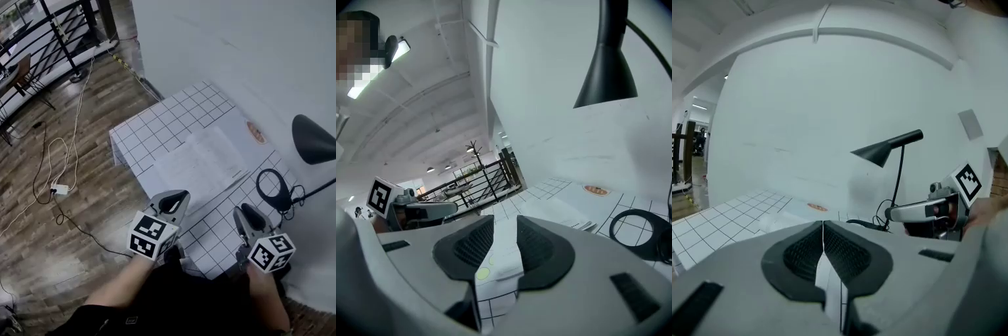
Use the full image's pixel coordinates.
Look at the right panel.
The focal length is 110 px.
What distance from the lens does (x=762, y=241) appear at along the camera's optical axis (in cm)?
5.2

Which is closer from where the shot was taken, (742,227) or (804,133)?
(742,227)

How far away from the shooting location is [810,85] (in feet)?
1.99

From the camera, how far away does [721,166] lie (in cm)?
65.2

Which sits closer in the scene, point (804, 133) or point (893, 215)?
point (893, 215)

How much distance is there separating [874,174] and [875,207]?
20.3cm

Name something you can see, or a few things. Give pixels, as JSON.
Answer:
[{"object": "book", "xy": [780, 218]}]

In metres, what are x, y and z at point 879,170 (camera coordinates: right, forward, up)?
(0.232, 0.637, -0.017)

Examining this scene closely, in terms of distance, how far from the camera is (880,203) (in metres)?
0.64

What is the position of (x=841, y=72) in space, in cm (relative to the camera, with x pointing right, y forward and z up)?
(3.6, 59.9, 64.8)

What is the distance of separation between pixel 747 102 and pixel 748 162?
53.7cm

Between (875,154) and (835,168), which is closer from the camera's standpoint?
(875,154)

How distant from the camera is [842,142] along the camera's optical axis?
630mm

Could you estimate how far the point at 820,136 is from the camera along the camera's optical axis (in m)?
0.63

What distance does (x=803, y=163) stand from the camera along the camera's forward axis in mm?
640

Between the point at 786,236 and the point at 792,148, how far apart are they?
2.147 ft

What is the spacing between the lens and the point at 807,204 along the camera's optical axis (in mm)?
607

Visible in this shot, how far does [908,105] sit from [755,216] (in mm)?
1045
